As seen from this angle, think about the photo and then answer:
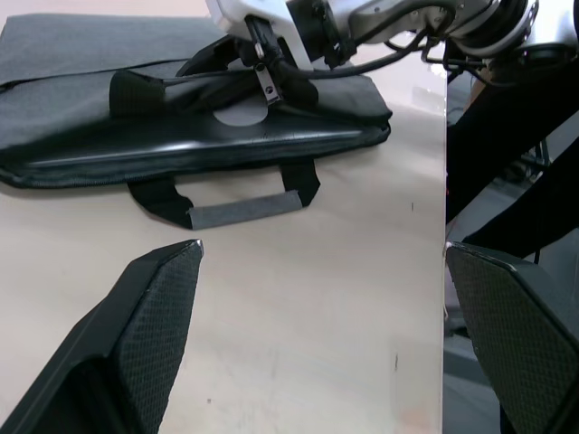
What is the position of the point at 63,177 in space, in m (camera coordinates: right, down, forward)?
(-0.173, -0.028, 0.268)

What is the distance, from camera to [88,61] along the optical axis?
32.3cm

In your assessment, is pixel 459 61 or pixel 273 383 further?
pixel 459 61

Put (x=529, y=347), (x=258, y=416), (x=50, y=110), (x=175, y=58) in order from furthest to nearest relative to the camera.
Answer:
(x=175, y=58) → (x=50, y=110) → (x=258, y=416) → (x=529, y=347)

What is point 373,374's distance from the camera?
21.7cm

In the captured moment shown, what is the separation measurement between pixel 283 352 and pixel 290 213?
118 millimetres

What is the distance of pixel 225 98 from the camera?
1.018 ft

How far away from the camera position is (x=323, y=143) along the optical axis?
347 mm

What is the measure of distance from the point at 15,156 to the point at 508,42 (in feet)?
1.349

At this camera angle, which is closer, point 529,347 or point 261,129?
point 529,347

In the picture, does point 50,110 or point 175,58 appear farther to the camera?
point 175,58

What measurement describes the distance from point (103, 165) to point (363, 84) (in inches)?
10.71

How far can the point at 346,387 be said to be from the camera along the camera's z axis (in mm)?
210

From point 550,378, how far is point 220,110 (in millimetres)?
303

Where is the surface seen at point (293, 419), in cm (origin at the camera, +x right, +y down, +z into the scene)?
(0.2, 11.4, 19.6)

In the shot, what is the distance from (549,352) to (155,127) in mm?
298

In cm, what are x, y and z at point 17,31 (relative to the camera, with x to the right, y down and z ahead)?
(-28.4, -19.1, 36.4)

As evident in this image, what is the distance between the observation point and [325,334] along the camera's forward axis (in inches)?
9.11

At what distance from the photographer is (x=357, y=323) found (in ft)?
0.782

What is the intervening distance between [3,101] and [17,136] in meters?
0.053

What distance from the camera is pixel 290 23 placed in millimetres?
259

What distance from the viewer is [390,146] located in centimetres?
37.8

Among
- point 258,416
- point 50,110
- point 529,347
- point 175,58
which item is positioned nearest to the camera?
point 529,347
